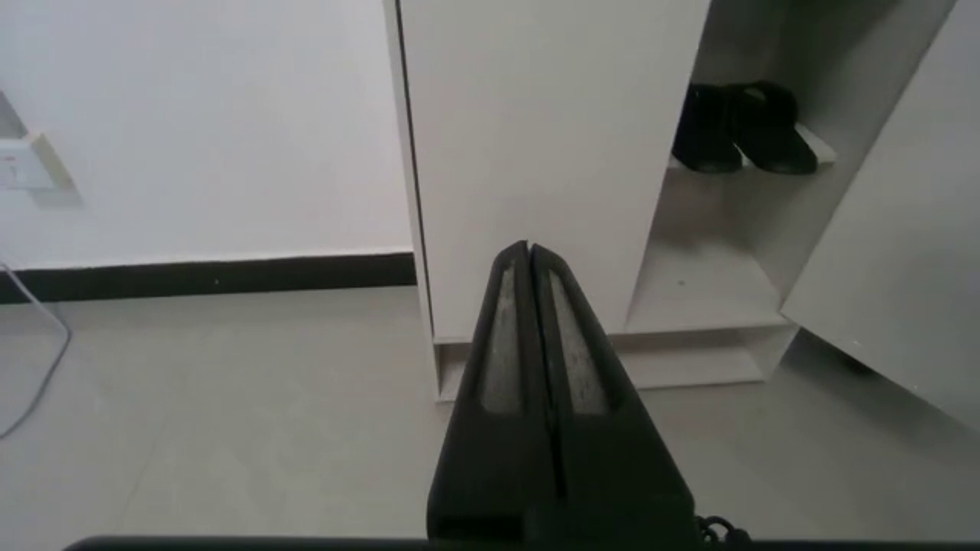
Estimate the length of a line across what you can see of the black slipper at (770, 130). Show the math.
Real span: about 7.3 cm
Endpoints: (736, 143), (795, 121)
Apparent span = sqrt((795 - 736)^2 + (143 - 121)^2) = 63 px
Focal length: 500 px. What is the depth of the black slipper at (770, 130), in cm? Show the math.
Distance = focal length * real span / apparent span = 500 * 7.3 / 63 = 57.9 cm
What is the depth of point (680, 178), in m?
0.764
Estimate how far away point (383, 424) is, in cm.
66.1
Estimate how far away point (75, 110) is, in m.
0.630
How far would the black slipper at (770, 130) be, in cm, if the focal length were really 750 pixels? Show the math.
Distance = focal length * real span / apparent span = 750 * 7.3 / 63 = 86.9 cm
